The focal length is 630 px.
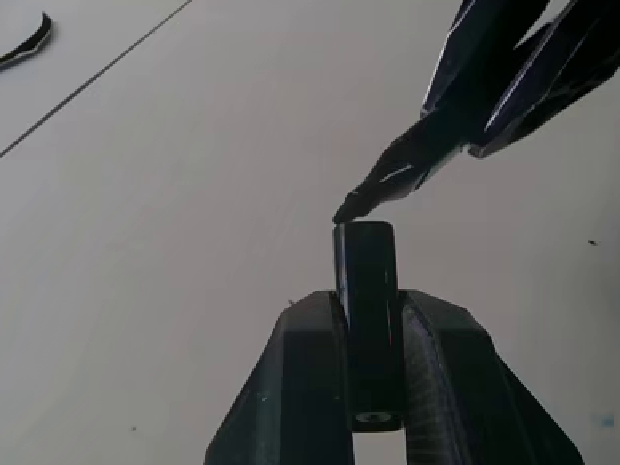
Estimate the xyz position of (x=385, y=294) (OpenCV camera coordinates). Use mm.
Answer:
(11, 9, 93)

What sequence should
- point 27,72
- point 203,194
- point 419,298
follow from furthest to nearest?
point 27,72, point 203,194, point 419,298

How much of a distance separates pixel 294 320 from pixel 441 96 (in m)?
0.068

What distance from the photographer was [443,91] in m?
0.132

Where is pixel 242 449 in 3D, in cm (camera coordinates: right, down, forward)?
(-0.7, 2.3, 6.4)

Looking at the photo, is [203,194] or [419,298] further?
[203,194]

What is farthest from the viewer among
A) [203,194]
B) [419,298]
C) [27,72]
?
[27,72]

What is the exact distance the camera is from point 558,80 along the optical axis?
0.126 m

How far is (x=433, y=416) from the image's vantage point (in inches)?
2.81

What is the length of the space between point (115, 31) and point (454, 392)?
24.9 cm

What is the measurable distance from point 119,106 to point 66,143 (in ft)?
0.087

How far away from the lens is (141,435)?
12.8 cm

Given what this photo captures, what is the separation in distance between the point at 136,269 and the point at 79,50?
13.5cm

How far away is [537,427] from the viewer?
6.6 centimetres

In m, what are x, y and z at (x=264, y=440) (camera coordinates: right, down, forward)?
(-0.005, 0.022, 0.064)

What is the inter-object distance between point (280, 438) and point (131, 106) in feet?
0.617

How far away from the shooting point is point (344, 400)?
68 mm

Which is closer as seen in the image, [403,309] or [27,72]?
[403,309]

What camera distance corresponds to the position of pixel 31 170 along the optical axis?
0.199 meters

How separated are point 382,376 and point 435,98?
69 millimetres

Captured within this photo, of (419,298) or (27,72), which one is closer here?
(419,298)

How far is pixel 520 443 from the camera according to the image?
63 mm

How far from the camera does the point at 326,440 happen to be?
0.207 feet
